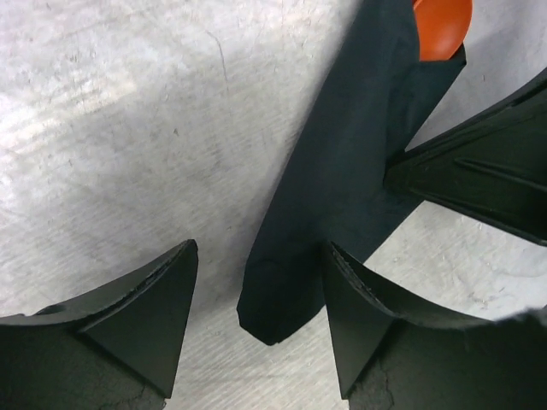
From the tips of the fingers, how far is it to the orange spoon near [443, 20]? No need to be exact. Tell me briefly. From the end effector fingertips to the orange spoon near [443, 20] it is 14 centimeters.
